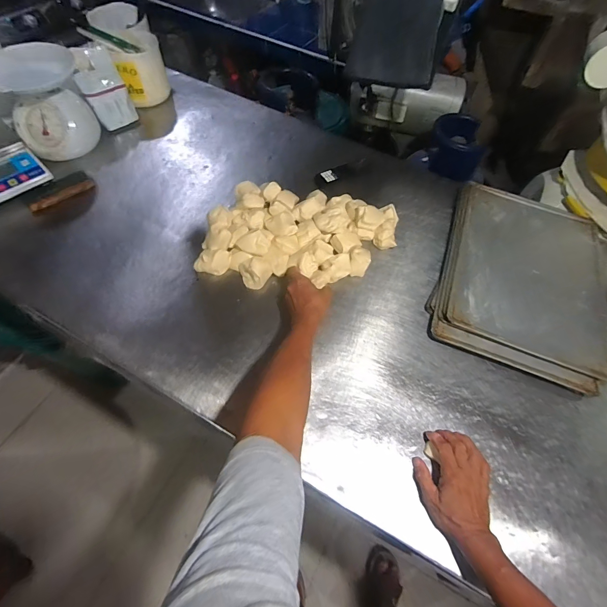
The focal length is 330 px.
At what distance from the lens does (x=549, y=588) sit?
498 mm

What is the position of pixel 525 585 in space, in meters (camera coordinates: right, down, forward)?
(0.279, 0.352, 0.418)

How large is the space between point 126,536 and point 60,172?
3.722 ft

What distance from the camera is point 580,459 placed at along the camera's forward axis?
57.2 cm

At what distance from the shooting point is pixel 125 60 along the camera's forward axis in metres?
0.88

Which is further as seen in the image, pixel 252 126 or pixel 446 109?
pixel 446 109

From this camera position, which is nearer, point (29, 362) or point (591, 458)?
point (591, 458)

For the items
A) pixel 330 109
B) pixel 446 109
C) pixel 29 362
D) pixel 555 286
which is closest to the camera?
pixel 555 286

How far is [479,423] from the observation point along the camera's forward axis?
59.7 centimetres

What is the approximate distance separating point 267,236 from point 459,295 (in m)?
0.43

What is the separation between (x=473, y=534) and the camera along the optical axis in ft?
1.54

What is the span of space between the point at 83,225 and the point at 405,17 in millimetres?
775

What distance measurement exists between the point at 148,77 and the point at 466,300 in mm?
1052

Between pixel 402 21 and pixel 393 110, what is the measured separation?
0.83 meters

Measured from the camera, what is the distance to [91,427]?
4.422 feet

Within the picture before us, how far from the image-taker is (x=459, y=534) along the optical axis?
1.562 feet

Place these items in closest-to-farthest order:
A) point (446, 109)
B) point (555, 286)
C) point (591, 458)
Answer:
point (591, 458), point (555, 286), point (446, 109)

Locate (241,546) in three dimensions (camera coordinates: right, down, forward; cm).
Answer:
(-4.0, 15.9, 22.6)

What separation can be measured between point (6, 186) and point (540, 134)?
1.80 metres

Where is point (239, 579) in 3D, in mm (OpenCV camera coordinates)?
(-37, 161, 203)

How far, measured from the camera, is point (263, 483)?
277 mm

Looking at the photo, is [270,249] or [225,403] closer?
[225,403]

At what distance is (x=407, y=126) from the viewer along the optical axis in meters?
1.33
